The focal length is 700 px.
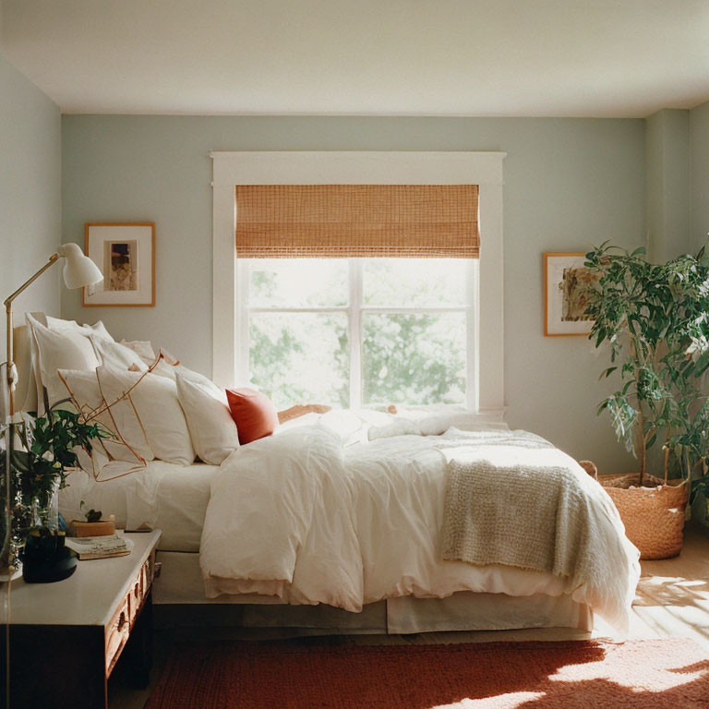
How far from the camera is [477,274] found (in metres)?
4.62

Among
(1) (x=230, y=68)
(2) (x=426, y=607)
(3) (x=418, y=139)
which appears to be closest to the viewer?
(2) (x=426, y=607)

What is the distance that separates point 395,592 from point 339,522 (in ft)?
1.17

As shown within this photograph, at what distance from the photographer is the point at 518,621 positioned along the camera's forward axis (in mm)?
2920

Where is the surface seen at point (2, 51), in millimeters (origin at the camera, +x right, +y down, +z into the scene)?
(-1709, -1472, 3404)

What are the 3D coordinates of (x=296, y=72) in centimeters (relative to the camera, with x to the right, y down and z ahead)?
(-31, -150, 373)

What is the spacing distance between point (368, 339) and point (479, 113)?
1.62 m

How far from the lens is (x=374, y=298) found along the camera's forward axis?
4.66m

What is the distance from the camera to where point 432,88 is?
3.99 meters

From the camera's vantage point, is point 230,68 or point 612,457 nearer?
point 230,68

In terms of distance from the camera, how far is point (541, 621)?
9.59ft

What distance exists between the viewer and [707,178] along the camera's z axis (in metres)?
4.27

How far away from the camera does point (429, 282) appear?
4680mm

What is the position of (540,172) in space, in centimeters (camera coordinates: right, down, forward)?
(122, -120, 461)

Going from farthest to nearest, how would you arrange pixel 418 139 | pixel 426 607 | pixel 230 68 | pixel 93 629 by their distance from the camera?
pixel 418 139 > pixel 230 68 > pixel 426 607 > pixel 93 629

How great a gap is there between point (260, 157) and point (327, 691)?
127 inches

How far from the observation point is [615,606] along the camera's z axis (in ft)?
8.89

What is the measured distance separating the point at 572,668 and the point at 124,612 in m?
1.63

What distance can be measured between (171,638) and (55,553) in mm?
942

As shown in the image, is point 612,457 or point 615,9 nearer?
point 615,9

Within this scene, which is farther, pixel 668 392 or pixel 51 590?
pixel 668 392

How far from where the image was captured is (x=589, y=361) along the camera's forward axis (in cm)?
463

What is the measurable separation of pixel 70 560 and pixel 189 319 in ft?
8.33
